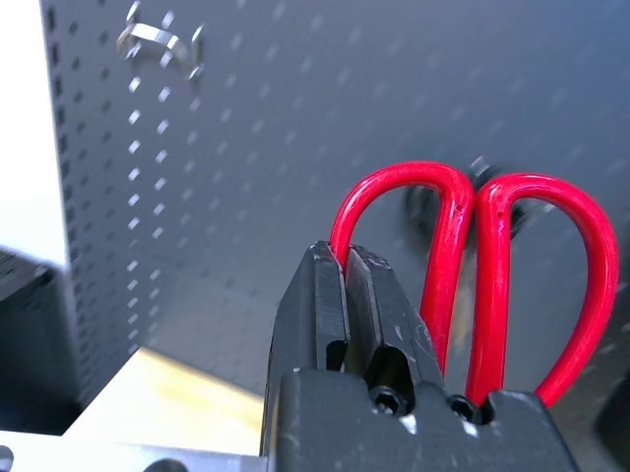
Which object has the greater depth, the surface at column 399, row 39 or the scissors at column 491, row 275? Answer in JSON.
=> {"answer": "surface at column 399, row 39"}
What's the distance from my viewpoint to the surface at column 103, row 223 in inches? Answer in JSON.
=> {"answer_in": 13.3}
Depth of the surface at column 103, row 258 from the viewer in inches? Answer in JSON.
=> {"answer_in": 14.2}
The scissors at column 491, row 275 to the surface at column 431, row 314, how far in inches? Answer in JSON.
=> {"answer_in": 0.7}
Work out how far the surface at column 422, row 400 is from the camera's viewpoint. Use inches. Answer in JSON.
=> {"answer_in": 2.4}
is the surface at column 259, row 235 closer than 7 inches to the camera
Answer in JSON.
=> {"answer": false}
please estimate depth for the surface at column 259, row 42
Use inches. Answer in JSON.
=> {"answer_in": 9.0}
